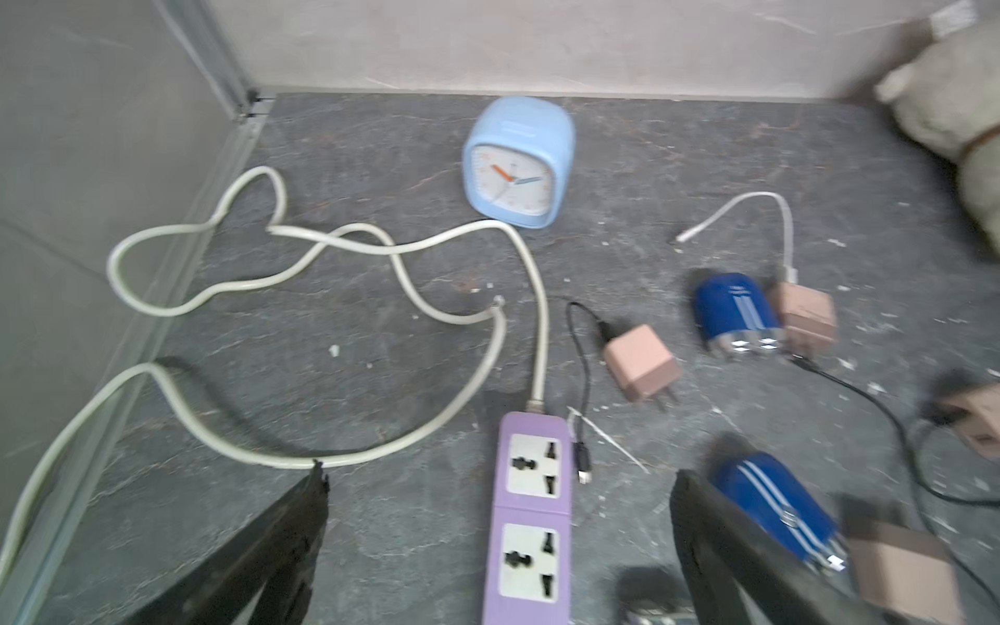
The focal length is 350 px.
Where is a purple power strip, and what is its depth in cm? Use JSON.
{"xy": [533, 519], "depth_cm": 21.6}
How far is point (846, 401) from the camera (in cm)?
28.1
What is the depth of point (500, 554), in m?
0.207
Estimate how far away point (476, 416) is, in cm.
27.2
